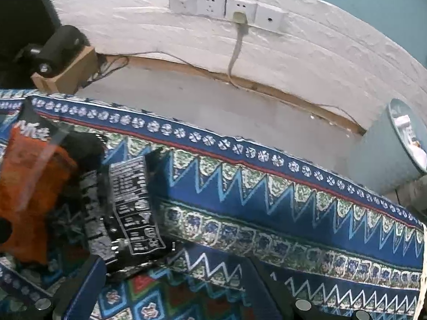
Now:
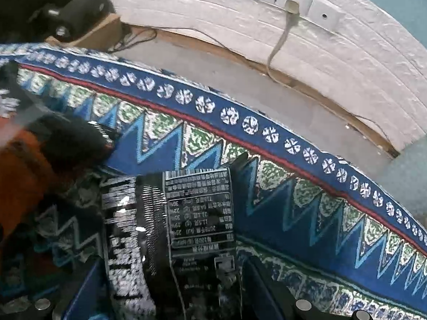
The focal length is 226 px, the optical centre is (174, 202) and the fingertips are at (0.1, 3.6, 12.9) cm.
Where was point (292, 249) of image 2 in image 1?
[207, 205]
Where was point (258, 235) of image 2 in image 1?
[180, 198]
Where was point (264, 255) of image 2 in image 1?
[186, 211]
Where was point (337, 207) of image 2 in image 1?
[236, 171]
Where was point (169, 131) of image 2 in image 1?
[119, 142]
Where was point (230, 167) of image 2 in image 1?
[147, 155]
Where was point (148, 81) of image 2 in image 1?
[104, 113]
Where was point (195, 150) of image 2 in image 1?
[134, 152]
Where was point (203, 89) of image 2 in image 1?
[137, 112]
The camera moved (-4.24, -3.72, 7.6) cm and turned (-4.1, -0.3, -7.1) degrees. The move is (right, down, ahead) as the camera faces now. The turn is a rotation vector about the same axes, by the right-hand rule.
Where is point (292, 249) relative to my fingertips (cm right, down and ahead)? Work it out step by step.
In image 1: (207, 205)
Lens distortion: too large to triangulate
Depth ~ 12.2 cm
Right of the camera ~ 7.2 cm
Down from the camera ~ 2.8 cm
From the fingertips = (right, down, depth) - fingertips = (7.2, 2.8, 12.2) - (0.1, 3.6, 12.9) = (7.1, -0.8, -0.7) cm
Would closing now pinch that exact spot? no
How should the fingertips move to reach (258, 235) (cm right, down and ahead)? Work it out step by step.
In image 1: (180, 198)
Lens distortion: too large to triangulate
Depth ~ 12.7 cm
Right of the camera ~ 5.0 cm
Down from the camera ~ 2.0 cm
From the fingertips = (right, down, depth) - fingertips = (5.0, 2.0, 12.7) - (0.1, 3.6, 12.9) = (4.9, -1.6, -0.2) cm
Would closing now pinch that exact spot? maybe
